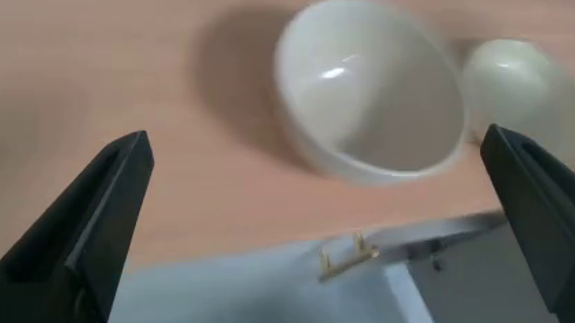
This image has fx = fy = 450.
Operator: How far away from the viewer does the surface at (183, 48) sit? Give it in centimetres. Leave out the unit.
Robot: 34.4
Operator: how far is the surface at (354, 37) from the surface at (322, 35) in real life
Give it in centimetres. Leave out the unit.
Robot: 2.8
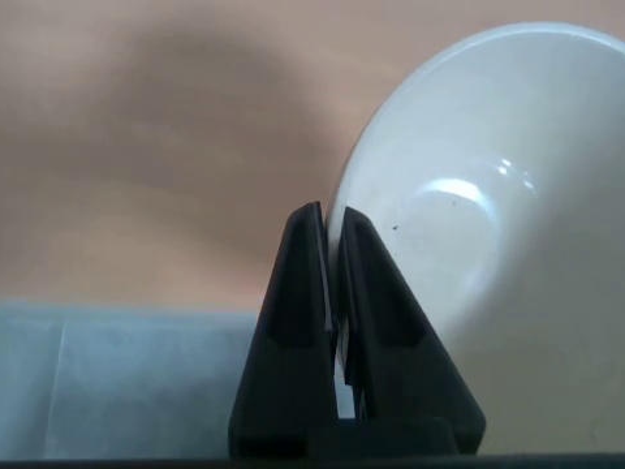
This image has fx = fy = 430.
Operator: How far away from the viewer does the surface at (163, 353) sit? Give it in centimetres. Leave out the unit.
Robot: 89.1
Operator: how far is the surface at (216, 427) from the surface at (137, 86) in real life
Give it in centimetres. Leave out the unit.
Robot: 82.4
